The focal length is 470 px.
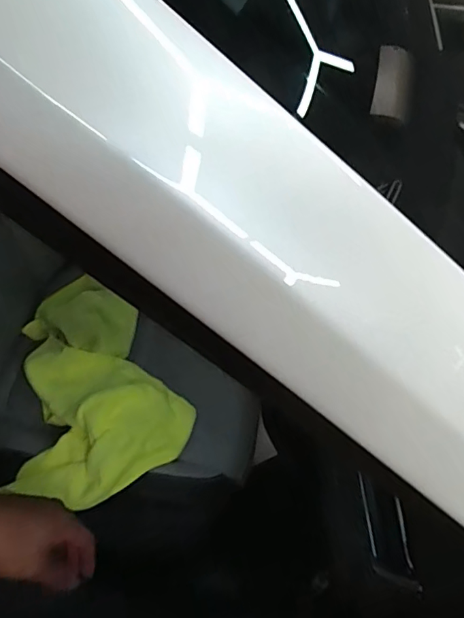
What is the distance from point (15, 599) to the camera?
3.205 feet

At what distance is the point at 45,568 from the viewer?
1.700 feet

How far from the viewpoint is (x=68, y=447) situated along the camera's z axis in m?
0.779

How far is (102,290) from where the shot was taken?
1.003 meters

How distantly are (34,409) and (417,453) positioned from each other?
834 millimetres

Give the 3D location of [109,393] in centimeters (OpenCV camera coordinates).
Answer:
(-19.6, 12.6, 80.0)

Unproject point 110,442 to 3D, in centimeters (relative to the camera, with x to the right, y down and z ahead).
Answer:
(-18.3, 19.2, 76.6)

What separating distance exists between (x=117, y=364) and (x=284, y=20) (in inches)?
27.75

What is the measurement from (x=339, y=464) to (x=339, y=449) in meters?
0.027

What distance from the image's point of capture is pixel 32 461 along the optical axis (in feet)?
2.545

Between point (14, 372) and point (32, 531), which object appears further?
point (14, 372)

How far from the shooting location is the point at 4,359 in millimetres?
905

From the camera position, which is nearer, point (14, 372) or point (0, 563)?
point (0, 563)

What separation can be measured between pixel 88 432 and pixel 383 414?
2.199 feet

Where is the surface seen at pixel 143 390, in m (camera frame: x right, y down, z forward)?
(-0.144, 0.124, 0.811)

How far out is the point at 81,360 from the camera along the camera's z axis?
88.0 cm

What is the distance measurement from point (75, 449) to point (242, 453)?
27.6 cm

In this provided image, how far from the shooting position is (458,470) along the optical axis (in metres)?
0.197

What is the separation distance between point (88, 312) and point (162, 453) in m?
0.338

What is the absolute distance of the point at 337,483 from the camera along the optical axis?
3.320 ft
